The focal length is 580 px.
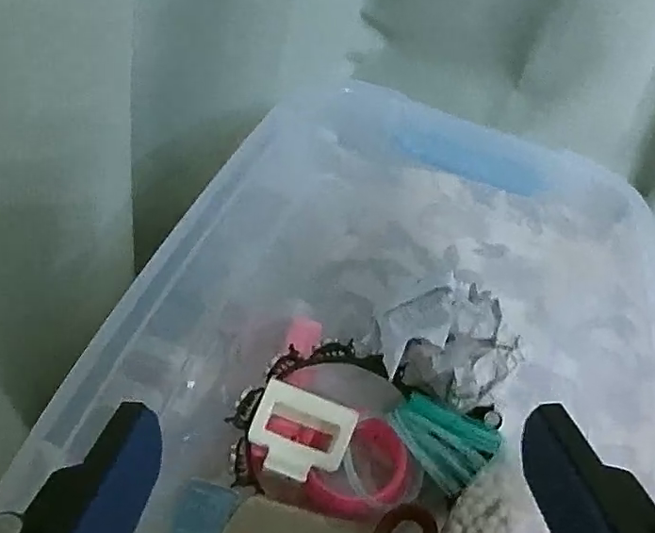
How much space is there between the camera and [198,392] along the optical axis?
1.157 feet

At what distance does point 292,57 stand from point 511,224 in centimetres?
24.6

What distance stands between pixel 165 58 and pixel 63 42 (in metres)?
0.174

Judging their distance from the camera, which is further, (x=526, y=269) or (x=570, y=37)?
(x=526, y=269)

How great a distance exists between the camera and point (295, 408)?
298mm

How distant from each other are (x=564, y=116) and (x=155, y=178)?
13.85 inches

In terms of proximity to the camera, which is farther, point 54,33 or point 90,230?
point 90,230

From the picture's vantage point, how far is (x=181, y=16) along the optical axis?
15.07 inches

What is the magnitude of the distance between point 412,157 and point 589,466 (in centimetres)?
25.7

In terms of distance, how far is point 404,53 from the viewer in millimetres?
483

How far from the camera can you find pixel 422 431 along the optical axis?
293mm

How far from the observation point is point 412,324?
0.317 m

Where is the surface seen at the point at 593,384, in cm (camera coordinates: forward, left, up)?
(39.9, -20.1, -9.0)

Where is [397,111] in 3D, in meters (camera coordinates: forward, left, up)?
(0.313, -0.039, 0.086)

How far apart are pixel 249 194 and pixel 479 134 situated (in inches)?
5.24

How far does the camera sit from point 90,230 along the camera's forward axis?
0.349 m

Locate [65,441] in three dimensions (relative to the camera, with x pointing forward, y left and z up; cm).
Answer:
(16.3, 8.2, -5.5)

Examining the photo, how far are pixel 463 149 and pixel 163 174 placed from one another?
0.895 feet

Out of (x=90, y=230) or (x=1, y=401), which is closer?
(x=1, y=401)

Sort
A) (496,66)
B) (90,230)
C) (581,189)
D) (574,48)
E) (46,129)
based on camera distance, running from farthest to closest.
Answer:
(496,66)
(574,48)
(90,230)
(581,189)
(46,129)

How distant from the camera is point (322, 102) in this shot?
0.995 feet

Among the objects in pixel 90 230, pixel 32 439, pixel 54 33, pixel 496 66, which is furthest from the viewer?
pixel 496 66

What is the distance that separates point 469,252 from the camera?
0.476m
